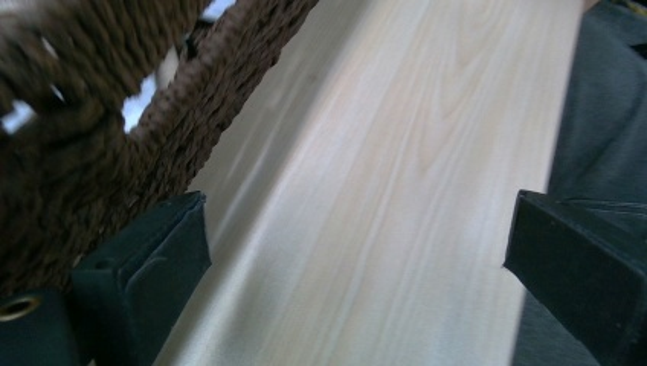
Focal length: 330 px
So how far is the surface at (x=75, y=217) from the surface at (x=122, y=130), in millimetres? 28 mm
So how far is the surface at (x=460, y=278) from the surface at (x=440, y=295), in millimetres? 14 mm
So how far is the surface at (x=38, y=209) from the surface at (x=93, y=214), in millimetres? 24 mm
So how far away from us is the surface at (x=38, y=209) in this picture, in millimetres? 73 mm
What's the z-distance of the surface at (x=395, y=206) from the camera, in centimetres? 17.3 cm
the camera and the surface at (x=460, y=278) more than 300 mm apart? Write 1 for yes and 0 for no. 0
